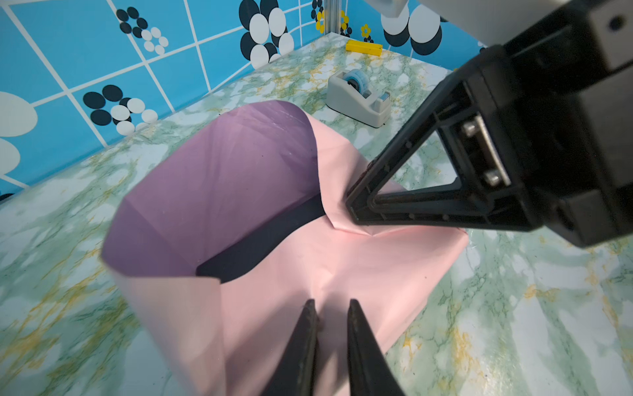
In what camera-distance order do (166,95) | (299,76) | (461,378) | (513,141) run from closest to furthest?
1. (513,141)
2. (461,378)
3. (166,95)
4. (299,76)

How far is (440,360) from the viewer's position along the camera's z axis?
0.642ft

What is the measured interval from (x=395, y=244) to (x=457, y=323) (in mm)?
161

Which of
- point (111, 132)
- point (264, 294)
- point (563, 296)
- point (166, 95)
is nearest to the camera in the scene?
point (264, 294)

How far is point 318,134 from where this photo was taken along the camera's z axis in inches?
4.70

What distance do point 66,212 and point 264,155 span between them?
1.103 feet

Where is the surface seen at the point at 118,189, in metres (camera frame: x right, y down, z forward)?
(-0.287, 0.005, 0.304)

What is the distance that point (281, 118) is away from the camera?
0.121 m

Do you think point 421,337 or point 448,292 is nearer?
point 421,337

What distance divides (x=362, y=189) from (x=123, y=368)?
255 mm

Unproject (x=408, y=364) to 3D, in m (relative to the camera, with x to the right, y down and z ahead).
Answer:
(0.071, 0.146, 0.194)

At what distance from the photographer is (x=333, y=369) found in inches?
3.05

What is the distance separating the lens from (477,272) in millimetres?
242

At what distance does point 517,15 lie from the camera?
0.078 metres

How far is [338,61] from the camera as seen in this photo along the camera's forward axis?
0.544m

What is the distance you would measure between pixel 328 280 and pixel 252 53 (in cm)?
57.1

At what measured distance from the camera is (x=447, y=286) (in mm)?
234

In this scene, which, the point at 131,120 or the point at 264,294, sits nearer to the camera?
the point at 264,294

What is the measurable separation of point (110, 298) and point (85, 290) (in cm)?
3.1

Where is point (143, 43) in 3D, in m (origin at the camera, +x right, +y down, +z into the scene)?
(-0.305, -0.219, 0.366)

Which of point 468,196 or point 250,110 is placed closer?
point 468,196

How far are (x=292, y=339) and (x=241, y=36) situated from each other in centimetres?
58.1

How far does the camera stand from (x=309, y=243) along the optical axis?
11.8 centimetres
